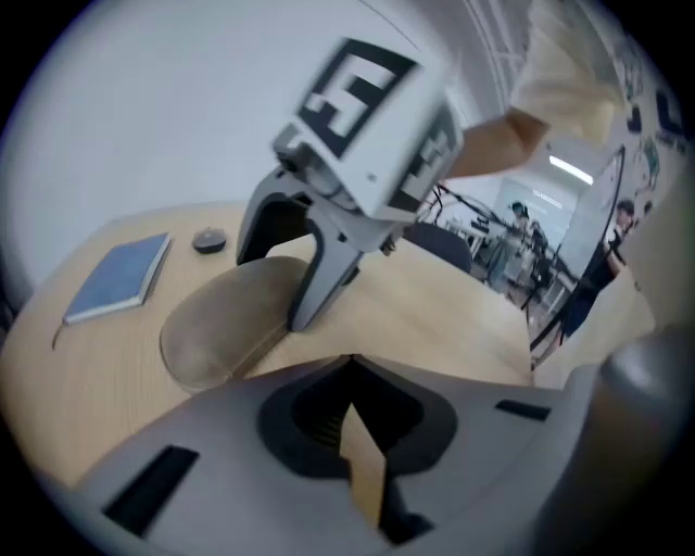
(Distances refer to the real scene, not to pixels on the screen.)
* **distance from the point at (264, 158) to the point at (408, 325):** 0.824 metres.
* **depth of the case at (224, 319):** 0.101 metres.
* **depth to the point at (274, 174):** 0.119 metres.
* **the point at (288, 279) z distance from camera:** 0.144 metres.
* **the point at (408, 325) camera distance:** 0.193 metres.
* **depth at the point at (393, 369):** 0.085 metres.
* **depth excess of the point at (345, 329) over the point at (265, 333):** 0.051 metres.
